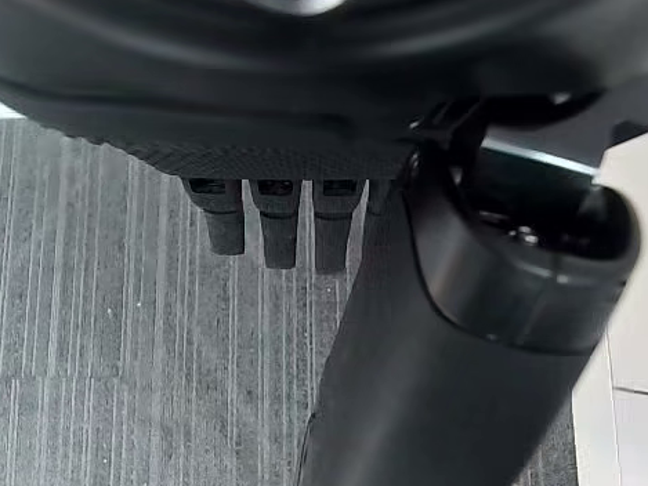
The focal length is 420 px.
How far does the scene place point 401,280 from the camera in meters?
0.064

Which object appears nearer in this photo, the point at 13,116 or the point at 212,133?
the point at 212,133

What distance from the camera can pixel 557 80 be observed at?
0.173 feet

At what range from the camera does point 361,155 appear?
0.238 ft

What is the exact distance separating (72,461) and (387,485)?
665mm

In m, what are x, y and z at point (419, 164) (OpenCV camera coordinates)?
(0.015, -0.012, 0.063)

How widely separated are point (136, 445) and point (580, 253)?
65.5cm

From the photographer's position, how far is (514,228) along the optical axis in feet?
0.198

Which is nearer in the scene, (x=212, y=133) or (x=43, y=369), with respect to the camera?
(x=212, y=133)

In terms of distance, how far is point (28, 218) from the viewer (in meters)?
0.599

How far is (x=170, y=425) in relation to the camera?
22.55 inches

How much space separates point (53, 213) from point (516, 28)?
27.15 inches

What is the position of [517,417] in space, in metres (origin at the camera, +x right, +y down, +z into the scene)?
(0.030, 0.027, 0.065)

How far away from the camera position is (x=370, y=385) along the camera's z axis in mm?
71

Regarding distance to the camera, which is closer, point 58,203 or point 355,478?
point 355,478

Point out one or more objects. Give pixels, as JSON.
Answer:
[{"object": "dark floor", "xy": [28, 347]}]

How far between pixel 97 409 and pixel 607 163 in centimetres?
71.2

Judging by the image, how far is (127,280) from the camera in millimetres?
589
